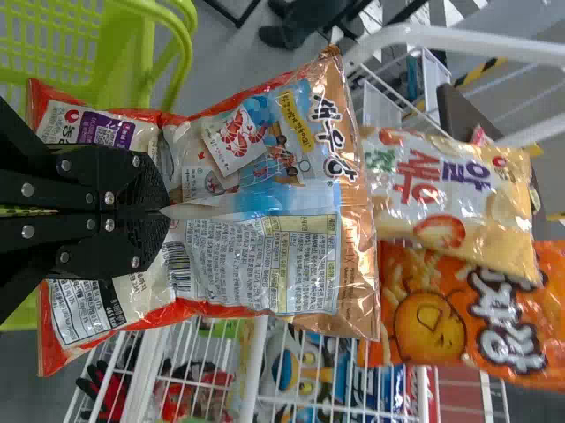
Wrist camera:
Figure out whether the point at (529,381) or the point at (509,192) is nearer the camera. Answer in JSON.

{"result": "point at (529,381)"}

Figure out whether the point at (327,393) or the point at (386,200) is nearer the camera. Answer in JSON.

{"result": "point at (386,200)"}

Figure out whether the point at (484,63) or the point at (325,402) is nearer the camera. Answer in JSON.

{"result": "point at (325,402)"}

